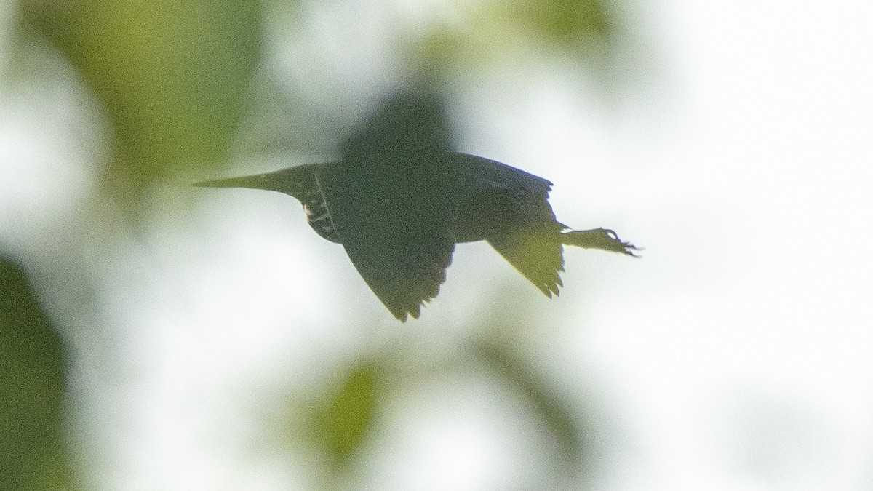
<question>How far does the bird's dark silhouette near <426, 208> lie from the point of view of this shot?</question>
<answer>The bird's dark silhouette near <426, 208> lies at roughly 1438 mm from the camera.</answer>
